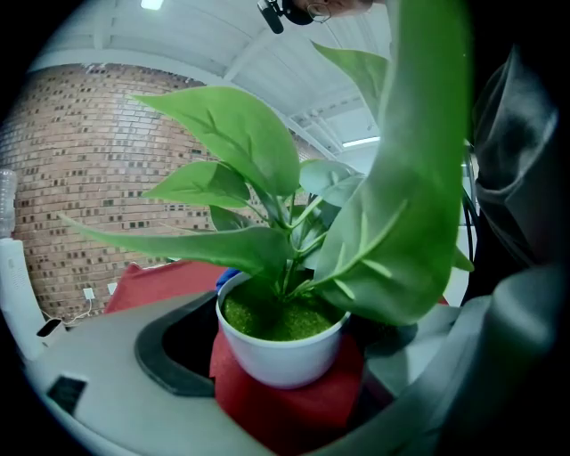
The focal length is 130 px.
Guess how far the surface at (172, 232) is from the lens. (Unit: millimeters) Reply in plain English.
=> The camera sees the surface at (172, 232) at a depth of 1073 mm.
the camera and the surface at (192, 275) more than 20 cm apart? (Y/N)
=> Y
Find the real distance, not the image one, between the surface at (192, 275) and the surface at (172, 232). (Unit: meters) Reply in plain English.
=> The distance separating the surface at (192, 275) and the surface at (172, 232) is roughly 1.170 m.
